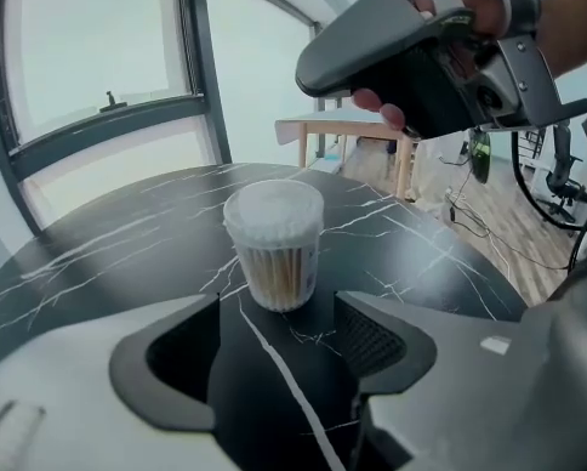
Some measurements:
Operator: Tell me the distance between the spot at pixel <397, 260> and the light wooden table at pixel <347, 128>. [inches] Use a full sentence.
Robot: The light wooden table at pixel <347, 128> lies at a distance from the spot at pixel <397, 260> of about 31.7 inches.
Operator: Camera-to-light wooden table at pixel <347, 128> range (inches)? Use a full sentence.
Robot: From the lens, the light wooden table at pixel <347, 128> is about 29.6 inches away.
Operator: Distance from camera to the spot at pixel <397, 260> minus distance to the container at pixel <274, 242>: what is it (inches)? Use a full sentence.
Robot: The spot at pixel <397, 260> sits deeper in the scene than the container at pixel <274, 242>, by 2.8 inches.
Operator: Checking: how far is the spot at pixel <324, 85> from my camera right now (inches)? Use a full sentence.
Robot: From the viewpoint of this photo, the spot at pixel <324, 85> is 3.3 inches away.
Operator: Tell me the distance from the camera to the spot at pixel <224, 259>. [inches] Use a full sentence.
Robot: The camera depth at the spot at pixel <224, 259> is 6.6 inches.
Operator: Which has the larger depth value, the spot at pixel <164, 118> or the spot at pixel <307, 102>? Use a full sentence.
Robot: Of the spot at pixel <164, 118> and the spot at pixel <307, 102>, the one sitting further away is the spot at pixel <307, 102>.
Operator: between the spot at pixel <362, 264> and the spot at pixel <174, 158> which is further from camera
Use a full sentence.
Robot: From the camera's viewpoint, the farther of the spot at pixel <362, 264> and the spot at pixel <174, 158> is the spot at pixel <174, 158>.
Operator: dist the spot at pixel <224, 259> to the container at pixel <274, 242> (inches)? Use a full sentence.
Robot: The container at pixel <274, 242> lies at a distance from the spot at pixel <224, 259> of about 3.9 inches.
